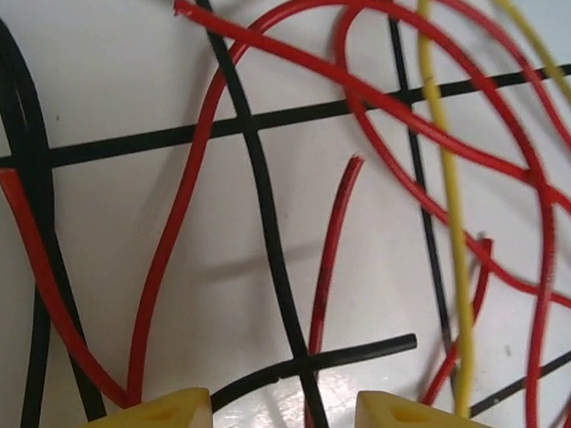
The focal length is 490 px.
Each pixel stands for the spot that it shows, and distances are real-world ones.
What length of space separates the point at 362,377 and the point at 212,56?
9.3 centimetres

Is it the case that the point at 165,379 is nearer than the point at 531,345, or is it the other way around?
the point at 165,379

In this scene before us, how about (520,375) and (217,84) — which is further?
(520,375)

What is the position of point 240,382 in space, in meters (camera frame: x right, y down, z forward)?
(-0.011, 0.040, 0.115)

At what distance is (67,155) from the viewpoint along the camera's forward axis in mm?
101

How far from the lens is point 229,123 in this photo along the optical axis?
0.384 feet

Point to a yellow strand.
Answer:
(455, 214)

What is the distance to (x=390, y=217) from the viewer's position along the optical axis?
0.455 ft

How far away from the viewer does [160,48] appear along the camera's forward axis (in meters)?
0.110

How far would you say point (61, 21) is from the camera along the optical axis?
3.96 inches

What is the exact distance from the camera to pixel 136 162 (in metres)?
0.107

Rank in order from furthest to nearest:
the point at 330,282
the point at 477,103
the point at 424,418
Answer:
the point at 477,103 > the point at 330,282 > the point at 424,418

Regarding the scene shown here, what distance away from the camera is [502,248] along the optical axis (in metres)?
0.159

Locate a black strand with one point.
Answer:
(266, 220)

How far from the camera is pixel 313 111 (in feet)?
0.419

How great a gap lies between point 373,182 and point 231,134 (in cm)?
4.3

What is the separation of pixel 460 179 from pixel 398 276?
0.121 ft

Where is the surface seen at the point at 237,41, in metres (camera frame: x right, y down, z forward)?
(-0.011, -0.040, 0.114)

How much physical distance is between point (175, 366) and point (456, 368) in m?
0.089
